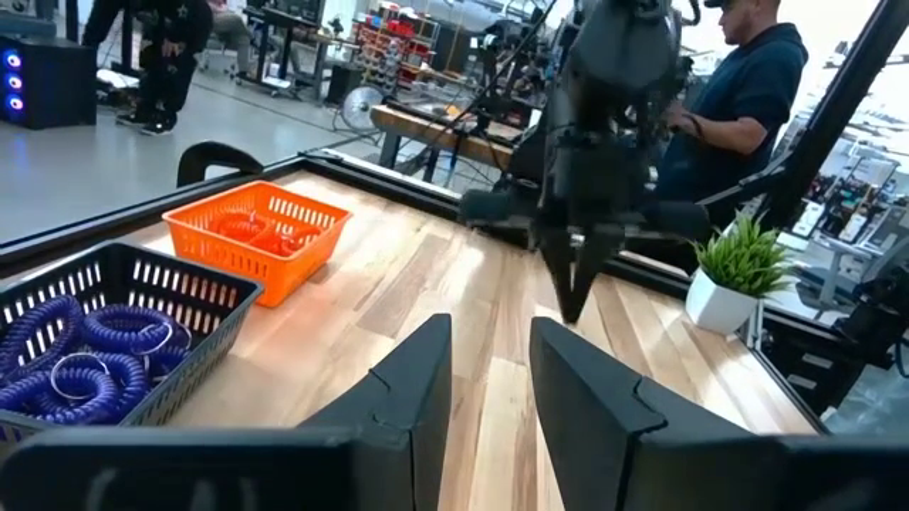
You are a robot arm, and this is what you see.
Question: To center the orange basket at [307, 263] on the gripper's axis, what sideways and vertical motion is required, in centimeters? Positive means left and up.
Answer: 15.1, -9.3

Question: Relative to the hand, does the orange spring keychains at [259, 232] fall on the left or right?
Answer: left

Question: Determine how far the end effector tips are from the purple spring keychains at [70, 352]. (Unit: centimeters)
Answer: 29.0

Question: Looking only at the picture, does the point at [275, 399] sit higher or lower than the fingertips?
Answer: lower

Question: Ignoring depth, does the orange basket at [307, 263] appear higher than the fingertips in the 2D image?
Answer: yes

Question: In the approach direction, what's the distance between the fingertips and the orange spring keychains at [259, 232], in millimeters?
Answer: 355

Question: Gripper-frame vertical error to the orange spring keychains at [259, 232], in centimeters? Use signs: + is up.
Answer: -7.8

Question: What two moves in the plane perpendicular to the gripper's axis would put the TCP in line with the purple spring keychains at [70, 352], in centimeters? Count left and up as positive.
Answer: 24.0, -8.8

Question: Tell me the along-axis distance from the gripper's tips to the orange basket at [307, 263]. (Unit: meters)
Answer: 0.303

